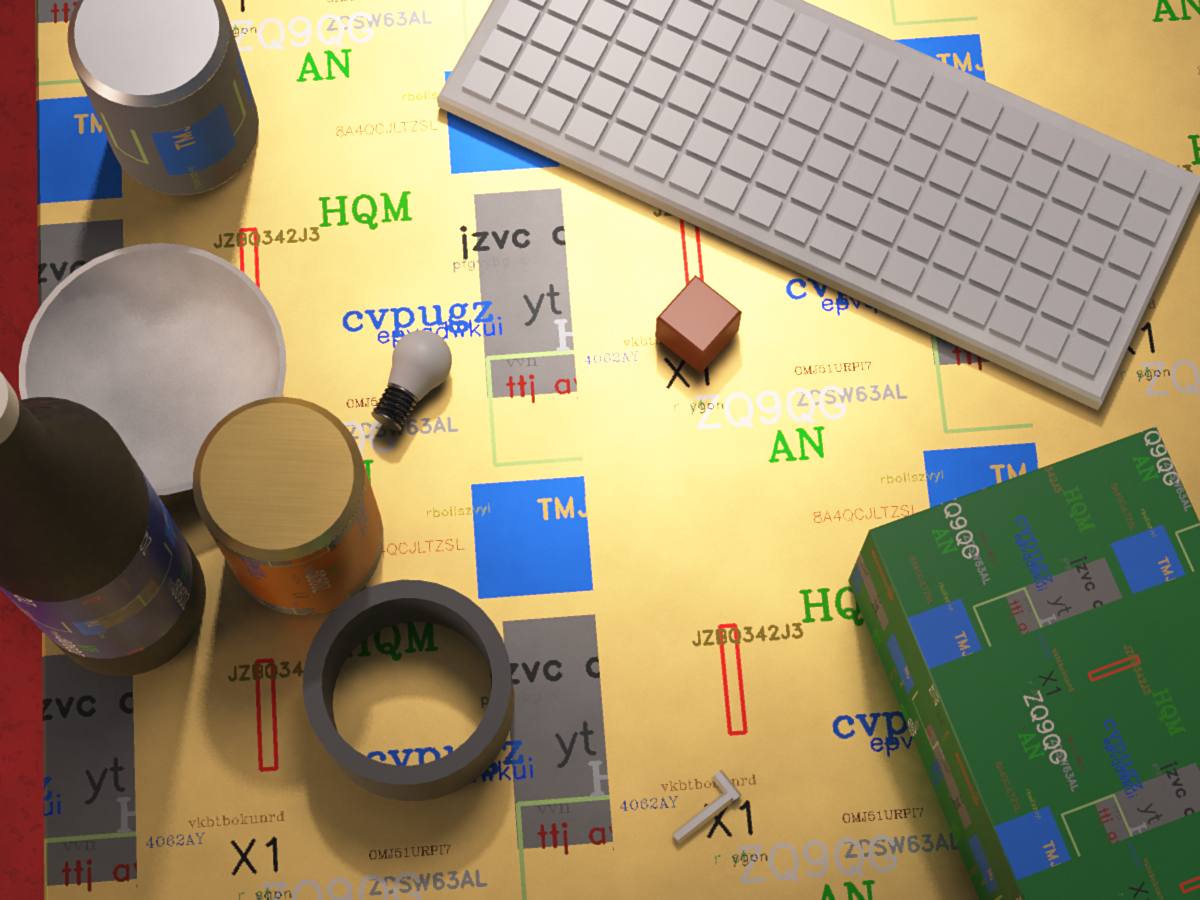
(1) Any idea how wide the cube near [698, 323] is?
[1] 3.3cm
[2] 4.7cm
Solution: [1] 3.3cm
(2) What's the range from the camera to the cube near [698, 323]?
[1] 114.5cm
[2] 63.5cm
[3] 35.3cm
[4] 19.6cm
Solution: [1] 114.5cm
